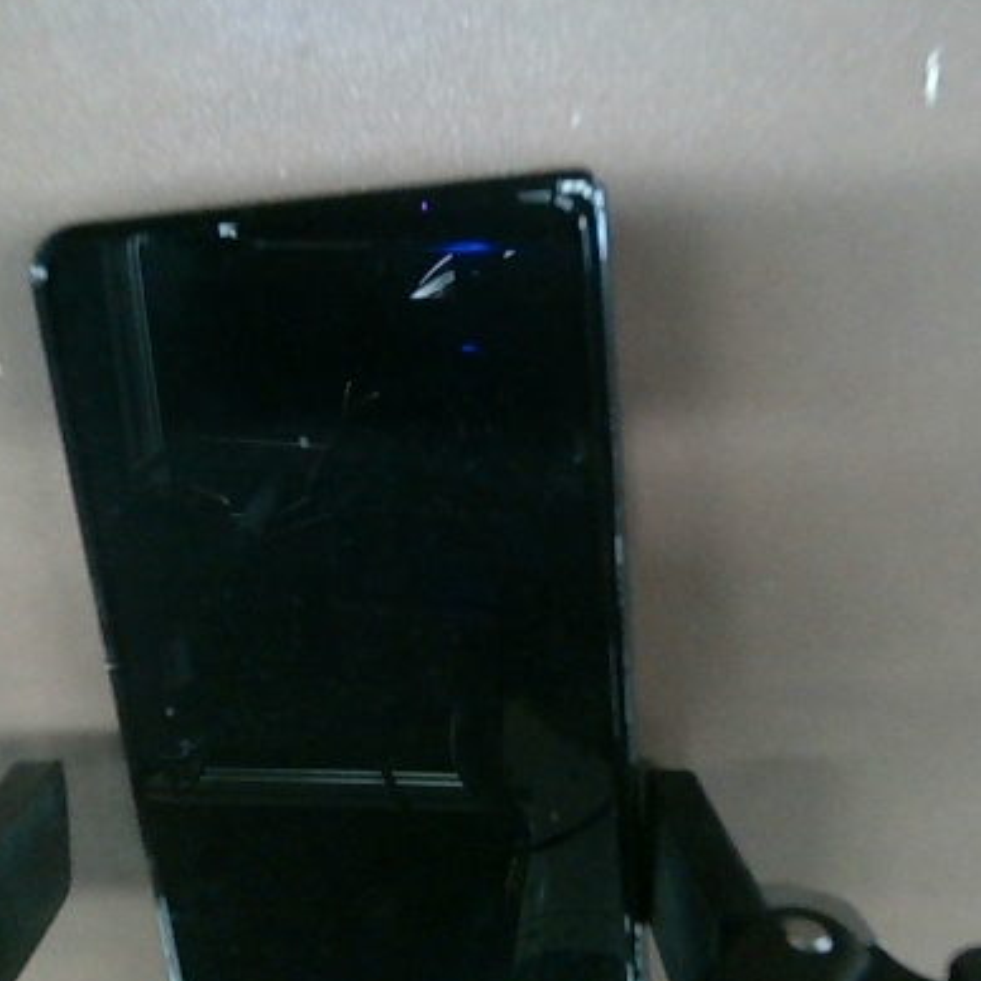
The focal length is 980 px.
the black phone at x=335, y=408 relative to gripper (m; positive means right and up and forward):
(-0.001, 0.068, -0.036)
